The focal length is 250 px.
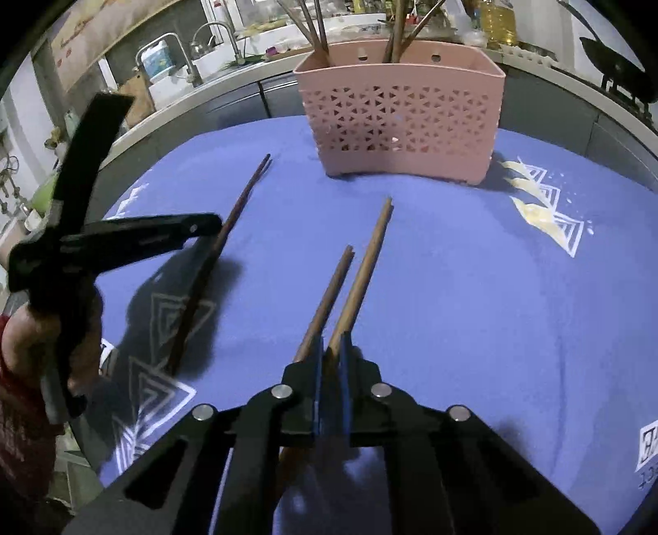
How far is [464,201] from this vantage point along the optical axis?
181mm

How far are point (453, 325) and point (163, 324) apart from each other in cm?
21.3

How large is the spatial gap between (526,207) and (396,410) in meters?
0.209

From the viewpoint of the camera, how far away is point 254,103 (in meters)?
0.546

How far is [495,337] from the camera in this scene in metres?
0.121

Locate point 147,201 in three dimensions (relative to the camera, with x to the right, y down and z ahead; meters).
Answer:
(-0.296, -0.125, 0.312)

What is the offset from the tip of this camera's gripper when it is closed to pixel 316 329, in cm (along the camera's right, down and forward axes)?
(-1.0, -0.8, 1.2)

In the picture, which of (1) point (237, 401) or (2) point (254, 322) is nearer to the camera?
(1) point (237, 401)

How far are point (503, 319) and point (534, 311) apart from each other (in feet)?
0.085

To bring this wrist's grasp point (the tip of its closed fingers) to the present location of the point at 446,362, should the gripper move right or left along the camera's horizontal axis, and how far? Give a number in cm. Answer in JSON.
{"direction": "right", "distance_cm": 6.0}

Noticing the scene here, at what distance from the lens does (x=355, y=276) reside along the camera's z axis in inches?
6.17

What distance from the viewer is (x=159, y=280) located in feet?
0.661

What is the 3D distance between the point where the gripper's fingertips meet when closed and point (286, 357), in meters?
0.031

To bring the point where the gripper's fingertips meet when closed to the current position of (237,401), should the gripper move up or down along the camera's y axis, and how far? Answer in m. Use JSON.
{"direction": "down", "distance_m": 0.036}

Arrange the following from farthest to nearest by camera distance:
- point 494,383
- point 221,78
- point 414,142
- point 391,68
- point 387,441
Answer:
point 221,78
point 414,142
point 391,68
point 494,383
point 387,441

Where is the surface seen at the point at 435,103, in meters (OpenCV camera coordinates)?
(0.077, -0.131, 0.143)

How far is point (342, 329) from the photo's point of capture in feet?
0.454

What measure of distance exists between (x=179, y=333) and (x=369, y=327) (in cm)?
13.7

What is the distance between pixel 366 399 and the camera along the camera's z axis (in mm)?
77

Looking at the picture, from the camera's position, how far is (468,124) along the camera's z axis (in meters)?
0.148

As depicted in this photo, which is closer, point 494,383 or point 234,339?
point 494,383

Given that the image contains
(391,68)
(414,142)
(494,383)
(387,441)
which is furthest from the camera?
(414,142)

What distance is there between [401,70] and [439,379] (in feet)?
0.656

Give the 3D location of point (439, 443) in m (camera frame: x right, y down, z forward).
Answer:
(0.034, 0.052, 0.062)

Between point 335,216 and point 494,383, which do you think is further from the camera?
point 335,216

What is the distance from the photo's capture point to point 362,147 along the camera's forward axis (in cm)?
19.5

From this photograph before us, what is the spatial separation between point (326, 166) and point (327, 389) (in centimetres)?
19.1
